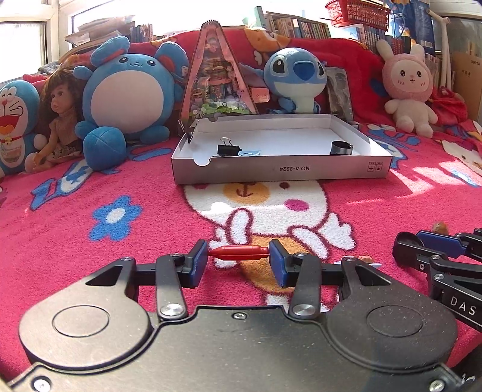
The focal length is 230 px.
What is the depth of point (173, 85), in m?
0.417
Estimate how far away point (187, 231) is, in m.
0.203
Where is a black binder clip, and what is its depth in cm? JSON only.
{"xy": [225, 150], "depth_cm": 33.3}
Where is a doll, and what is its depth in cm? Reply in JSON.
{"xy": [61, 97], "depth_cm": 33.4}
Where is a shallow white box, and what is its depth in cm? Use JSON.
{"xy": [293, 144], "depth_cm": 38.0}
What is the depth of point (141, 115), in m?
0.384
